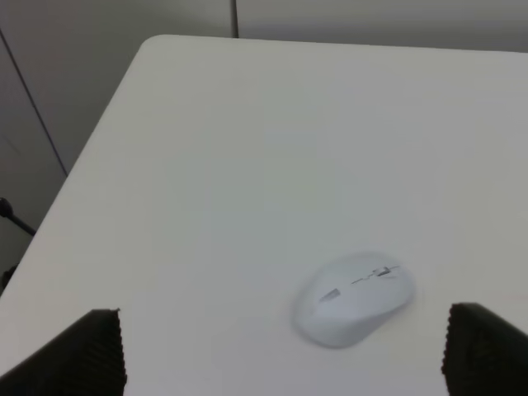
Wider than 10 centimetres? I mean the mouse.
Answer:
Nope.
